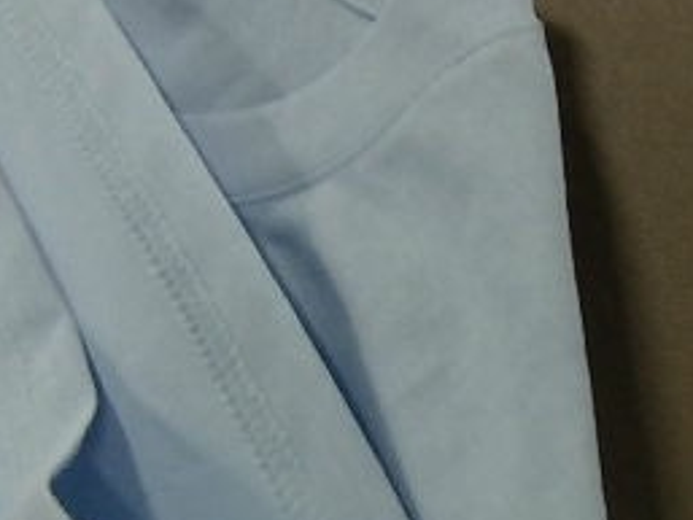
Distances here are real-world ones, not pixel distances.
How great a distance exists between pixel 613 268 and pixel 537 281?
1.5 cm

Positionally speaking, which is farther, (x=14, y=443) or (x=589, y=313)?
(x=14, y=443)

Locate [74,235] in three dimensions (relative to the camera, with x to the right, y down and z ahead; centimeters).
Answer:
(-5.3, -0.4, 25.9)

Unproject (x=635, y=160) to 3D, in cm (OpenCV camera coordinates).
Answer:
(5.0, -1.7, 21.5)

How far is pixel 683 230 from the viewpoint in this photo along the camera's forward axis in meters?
0.21

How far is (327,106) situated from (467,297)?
0.05m

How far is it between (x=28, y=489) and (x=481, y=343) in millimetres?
98

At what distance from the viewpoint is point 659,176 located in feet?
0.70

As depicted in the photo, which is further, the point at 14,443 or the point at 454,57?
the point at 14,443

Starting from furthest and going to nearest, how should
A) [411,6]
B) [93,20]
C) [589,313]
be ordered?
[93,20], [411,6], [589,313]

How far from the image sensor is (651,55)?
0.22 metres

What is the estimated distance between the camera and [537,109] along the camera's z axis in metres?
0.22

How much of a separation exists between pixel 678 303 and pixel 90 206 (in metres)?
0.12

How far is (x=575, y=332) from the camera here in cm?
19.8

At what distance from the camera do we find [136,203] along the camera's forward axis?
0.835 ft

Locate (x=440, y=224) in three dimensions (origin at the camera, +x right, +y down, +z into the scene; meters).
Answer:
(0.017, -0.006, 0.226)

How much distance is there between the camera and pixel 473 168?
0.740 ft

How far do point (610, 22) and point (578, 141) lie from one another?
0.02m

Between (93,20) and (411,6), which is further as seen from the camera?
(93,20)

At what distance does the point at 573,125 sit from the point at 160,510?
105 mm

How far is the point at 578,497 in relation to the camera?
18.4cm

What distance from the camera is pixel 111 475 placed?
0.24 metres

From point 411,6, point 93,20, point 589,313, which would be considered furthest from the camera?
point 93,20
